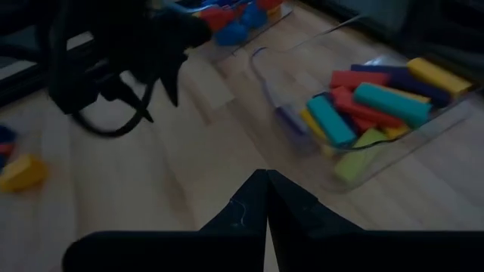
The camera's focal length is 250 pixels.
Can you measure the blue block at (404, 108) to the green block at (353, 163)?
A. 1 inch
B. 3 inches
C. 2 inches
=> B.
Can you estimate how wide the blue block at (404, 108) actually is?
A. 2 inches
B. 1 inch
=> B.
